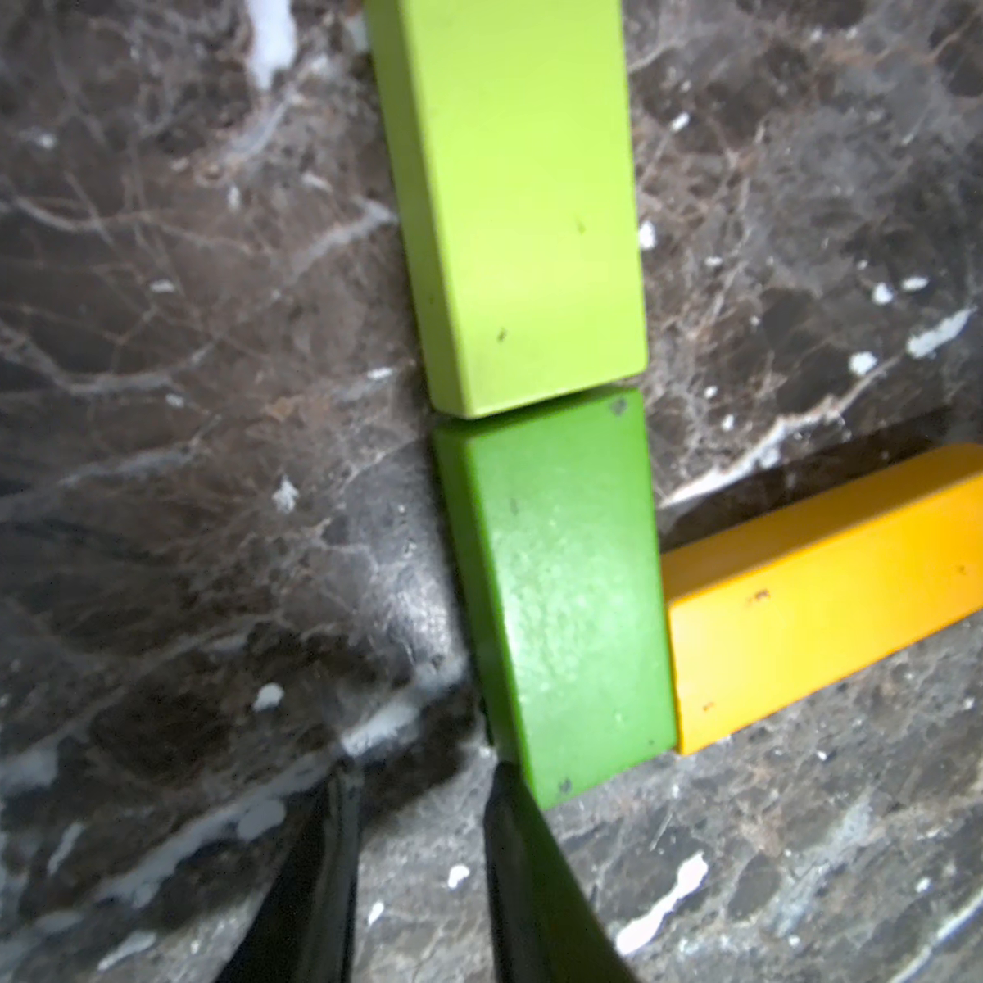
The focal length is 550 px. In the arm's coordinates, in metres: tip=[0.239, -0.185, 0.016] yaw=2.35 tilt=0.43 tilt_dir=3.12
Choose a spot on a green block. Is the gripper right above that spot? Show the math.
Green block: at (560, 595)
Going straight down, the gripper lands at: (405, 772)
Offset right in the image ≈ 0.020 m
Offset up in the image ≈ 0.035 m
Image right, in the arm's axes = (cos(yaw), sin(yaw)) = (cos(2.35), sin(2.35)) = (-0.703, 0.711)
Image up, in the arm's axes = (-sin(yaw), cos(yaw)) = (-0.711, -0.703)
Move = offset right × image right + offset up × image up = 0.020 × (-0.703, 0.711) + 0.035 × (-0.711, -0.703) = (-0.039, -0.010) m
Target = tip + move = (0.239, -0.185) + (-0.039, -0.010) = (0.200, -0.195) m
Distance to move = √((-0.039)² + (-0.010)²) = 0.040 m
Lined up (within 0.02 m)? 0.040 ≥ 0.02, so no
